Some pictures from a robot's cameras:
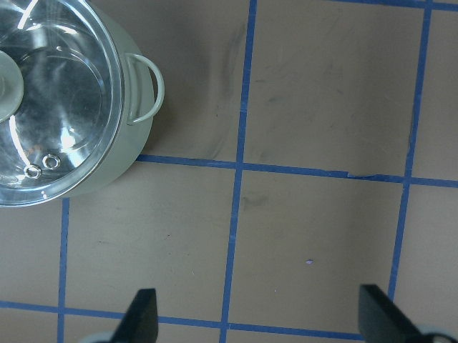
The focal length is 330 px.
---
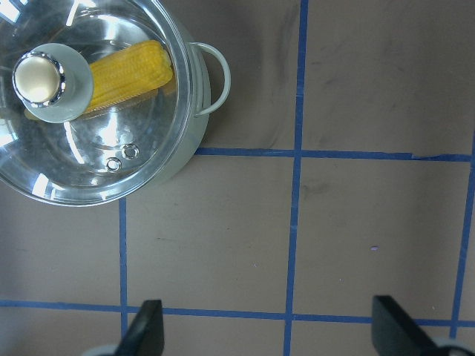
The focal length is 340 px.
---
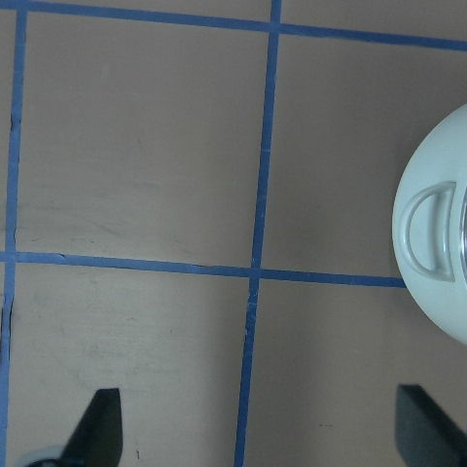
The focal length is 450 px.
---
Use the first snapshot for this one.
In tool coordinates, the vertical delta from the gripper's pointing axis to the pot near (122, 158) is 5.3 centimetres up.
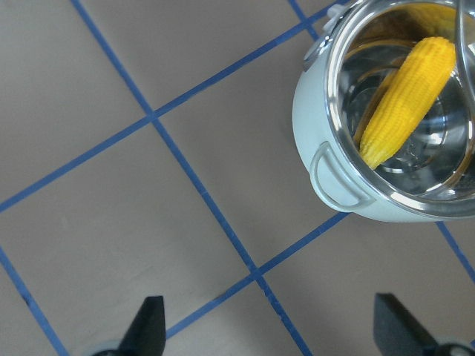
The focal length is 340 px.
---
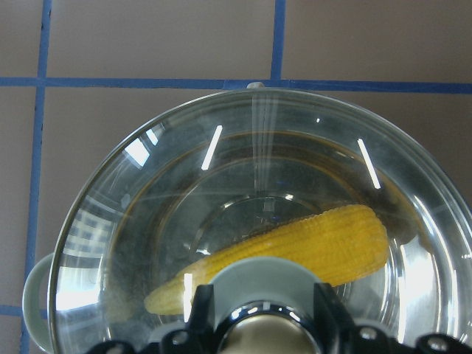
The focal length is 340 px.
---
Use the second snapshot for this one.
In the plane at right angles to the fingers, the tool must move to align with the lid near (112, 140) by 17.0 centimetres left and 8.0 centimetres up.
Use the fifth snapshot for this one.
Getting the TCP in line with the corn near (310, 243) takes 3.6 centimetres right and 0.8 centimetres up.
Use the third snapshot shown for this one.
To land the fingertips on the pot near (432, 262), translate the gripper 15.0 centimetres right, 1.7 centimetres up and 18.5 centimetres forward.
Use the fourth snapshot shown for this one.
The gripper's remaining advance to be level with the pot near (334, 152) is 15.6 centimetres.
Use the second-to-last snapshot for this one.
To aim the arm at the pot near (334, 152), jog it 7.3 centimetres right and 6.6 centimetres up.
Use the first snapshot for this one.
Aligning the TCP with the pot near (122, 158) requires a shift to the left.
